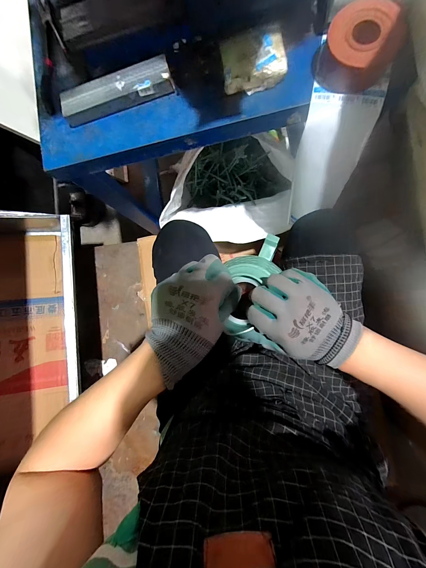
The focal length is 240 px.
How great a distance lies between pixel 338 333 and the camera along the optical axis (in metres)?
0.27

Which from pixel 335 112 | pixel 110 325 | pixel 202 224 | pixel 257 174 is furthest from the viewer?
pixel 110 325

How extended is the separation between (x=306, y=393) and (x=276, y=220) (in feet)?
1.73

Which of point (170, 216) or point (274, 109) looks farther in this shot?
point (170, 216)

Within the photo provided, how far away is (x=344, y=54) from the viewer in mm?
340

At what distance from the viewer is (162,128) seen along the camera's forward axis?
1.374ft

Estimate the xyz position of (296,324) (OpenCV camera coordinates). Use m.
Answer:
(0.092, 0.044, 0.258)

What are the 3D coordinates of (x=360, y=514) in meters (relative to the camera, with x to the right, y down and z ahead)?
(0.124, 0.195, 0.198)

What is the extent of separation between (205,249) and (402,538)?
42.2 cm

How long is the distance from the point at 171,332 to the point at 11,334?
0.86 meters

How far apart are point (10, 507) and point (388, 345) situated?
440 millimetres

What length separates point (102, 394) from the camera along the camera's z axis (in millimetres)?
264

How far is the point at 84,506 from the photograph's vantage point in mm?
237

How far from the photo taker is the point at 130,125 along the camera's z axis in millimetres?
428

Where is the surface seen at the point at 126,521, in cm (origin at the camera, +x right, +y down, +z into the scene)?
(-7.2, 19.9, 19.7)

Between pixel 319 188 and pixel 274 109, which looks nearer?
pixel 274 109

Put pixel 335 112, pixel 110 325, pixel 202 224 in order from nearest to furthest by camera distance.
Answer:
pixel 335 112
pixel 202 224
pixel 110 325

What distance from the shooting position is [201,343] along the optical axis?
0.26 meters

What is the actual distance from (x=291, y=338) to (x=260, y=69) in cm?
40.6

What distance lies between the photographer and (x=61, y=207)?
1.05 m

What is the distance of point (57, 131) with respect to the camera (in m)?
0.45

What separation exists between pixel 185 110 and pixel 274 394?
0.51 m

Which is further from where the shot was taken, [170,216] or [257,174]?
[257,174]
